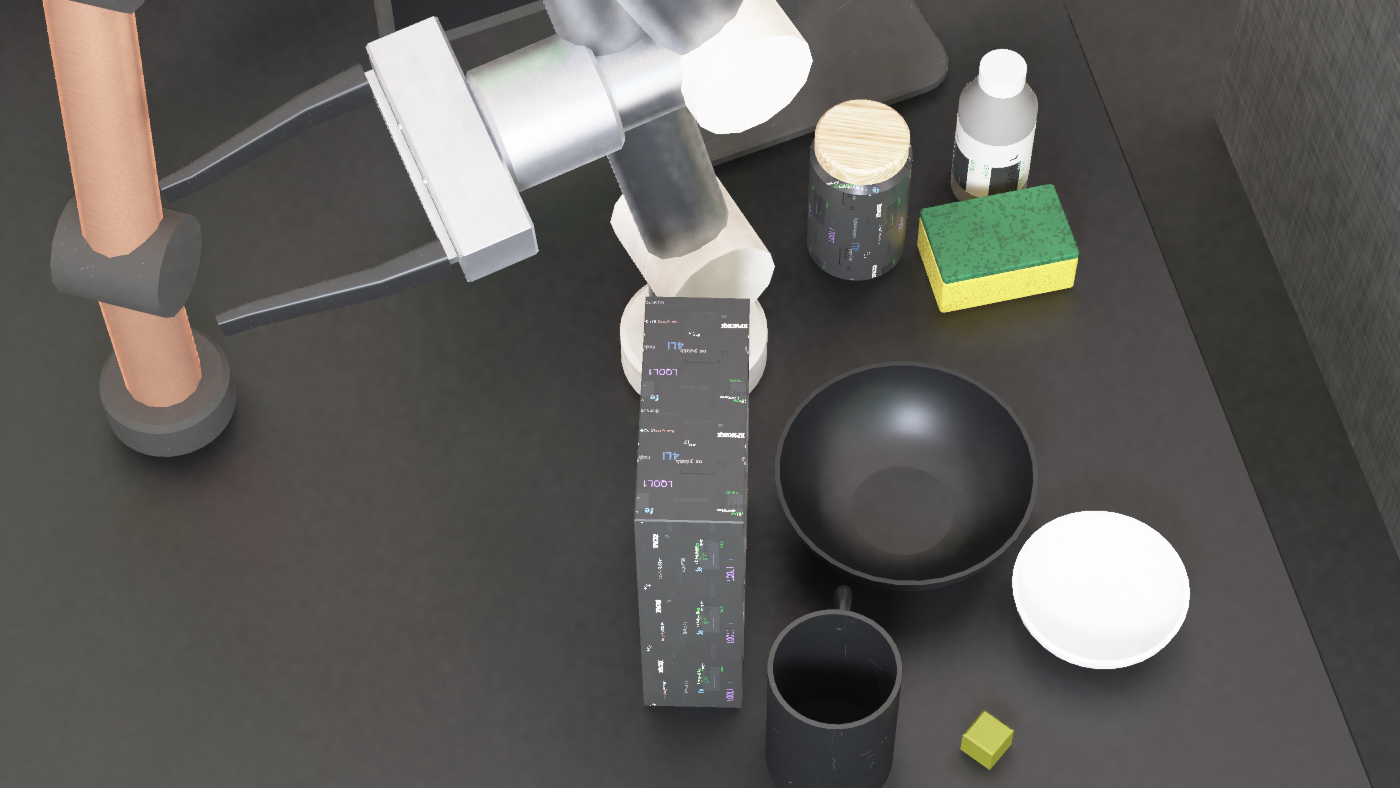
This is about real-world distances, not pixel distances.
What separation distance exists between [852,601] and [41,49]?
710 millimetres

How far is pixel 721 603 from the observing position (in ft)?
5.18

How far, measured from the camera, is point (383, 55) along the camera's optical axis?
1503mm

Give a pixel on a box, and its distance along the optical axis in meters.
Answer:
(693,500), 1.513 meters

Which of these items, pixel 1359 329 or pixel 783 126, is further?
pixel 1359 329

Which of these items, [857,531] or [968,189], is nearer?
[857,531]

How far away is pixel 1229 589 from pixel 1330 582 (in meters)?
0.73

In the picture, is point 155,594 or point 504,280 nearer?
point 155,594

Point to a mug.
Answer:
[832, 688]

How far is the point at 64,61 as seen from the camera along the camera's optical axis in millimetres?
1534

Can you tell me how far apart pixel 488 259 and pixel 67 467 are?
42.8 cm

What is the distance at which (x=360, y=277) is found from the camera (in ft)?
4.84

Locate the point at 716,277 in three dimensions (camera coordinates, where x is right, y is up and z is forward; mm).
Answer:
(10, 70, 1691)

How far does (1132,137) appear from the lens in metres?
2.70

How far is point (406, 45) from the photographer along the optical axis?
1.50 metres

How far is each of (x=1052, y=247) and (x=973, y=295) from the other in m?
0.06

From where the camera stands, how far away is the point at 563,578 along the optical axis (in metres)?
1.74

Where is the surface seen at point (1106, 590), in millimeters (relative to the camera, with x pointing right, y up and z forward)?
(249, -120, 1725)

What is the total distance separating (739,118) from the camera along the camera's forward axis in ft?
5.00
